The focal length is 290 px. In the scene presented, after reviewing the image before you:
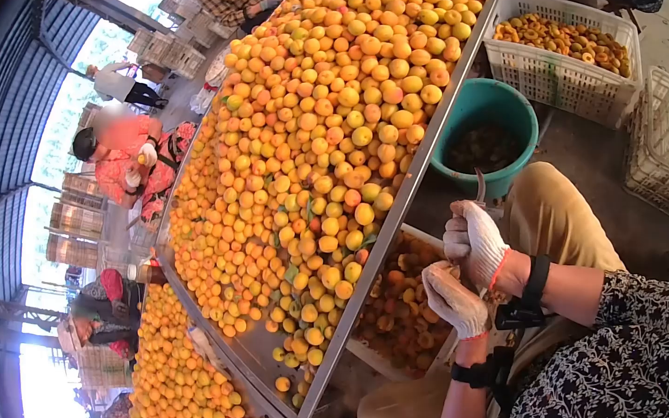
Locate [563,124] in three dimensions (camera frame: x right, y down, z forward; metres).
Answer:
(0.747, -0.321, 0.705)

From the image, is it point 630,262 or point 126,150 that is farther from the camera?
point 126,150

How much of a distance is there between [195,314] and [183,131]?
86.0 cm

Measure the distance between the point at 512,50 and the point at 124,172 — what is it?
162.8 centimetres

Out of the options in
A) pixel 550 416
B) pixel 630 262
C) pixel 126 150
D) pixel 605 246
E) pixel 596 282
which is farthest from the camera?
pixel 126 150

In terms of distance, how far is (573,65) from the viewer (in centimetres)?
51.2

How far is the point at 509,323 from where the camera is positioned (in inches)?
11.78

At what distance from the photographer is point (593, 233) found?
294 mm

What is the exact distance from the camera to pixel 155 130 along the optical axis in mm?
1188

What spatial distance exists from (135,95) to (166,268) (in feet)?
15.385

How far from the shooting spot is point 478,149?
0.801 metres

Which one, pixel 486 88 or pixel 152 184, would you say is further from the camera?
pixel 152 184

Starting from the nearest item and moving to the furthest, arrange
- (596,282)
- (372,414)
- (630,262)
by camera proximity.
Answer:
(596,282) < (372,414) < (630,262)

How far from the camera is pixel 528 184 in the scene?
0.360 m

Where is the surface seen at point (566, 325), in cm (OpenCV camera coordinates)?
(35.6, 17.5, 30.7)

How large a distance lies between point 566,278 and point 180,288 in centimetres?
103.0

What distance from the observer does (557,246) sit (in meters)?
0.326

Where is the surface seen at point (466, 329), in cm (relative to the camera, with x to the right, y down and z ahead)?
(17.4, 16.1, 32.9)

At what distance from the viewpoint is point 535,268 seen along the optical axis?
287mm

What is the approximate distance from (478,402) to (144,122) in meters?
1.694

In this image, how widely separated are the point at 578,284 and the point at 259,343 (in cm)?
70.5

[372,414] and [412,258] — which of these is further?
[412,258]

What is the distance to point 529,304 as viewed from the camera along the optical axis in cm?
28.7
